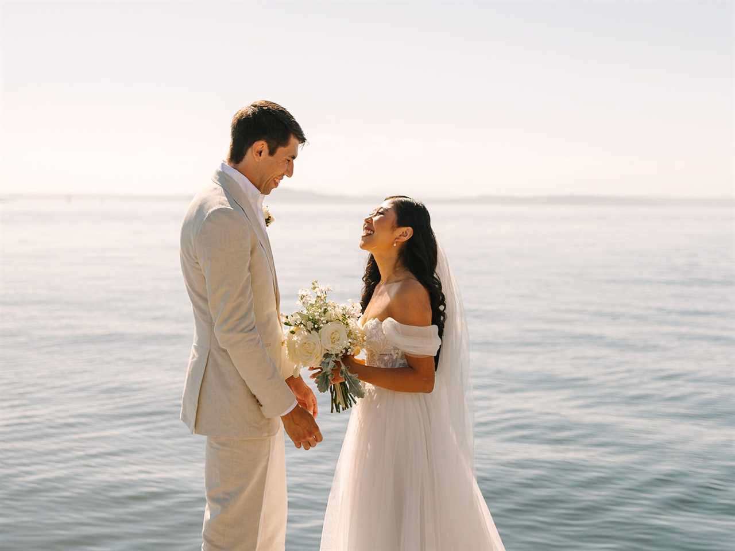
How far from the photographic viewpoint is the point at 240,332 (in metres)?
3.17

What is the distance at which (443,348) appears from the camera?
12.6 ft

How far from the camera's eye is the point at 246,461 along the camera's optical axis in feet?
11.0

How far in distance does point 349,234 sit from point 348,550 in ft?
135

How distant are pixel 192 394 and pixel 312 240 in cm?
3476

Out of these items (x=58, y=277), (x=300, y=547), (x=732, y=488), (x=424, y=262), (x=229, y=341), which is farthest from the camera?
(x=58, y=277)

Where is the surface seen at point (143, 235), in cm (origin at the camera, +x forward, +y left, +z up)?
(4459, 1203, 217)

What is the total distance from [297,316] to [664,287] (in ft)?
60.2

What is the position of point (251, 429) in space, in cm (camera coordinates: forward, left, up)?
(333, 47, -62)

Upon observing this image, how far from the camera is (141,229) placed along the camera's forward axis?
5159cm

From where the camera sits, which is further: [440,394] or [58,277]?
[58,277]

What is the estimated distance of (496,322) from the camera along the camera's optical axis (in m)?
14.5

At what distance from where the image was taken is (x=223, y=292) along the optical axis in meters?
3.15

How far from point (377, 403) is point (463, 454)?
46 centimetres

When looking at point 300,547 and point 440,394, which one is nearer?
point 440,394

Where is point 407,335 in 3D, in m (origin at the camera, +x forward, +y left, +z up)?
(3.64, -0.17, -0.26)

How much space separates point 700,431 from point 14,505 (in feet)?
19.7

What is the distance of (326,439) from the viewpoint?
759 centimetres

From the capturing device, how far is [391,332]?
12.0ft

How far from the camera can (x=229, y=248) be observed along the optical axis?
315 cm

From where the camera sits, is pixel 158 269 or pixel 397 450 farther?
pixel 158 269

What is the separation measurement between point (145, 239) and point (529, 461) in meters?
36.1

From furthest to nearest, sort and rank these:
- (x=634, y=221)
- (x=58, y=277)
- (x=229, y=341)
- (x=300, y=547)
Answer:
(x=634, y=221) > (x=58, y=277) > (x=300, y=547) > (x=229, y=341)
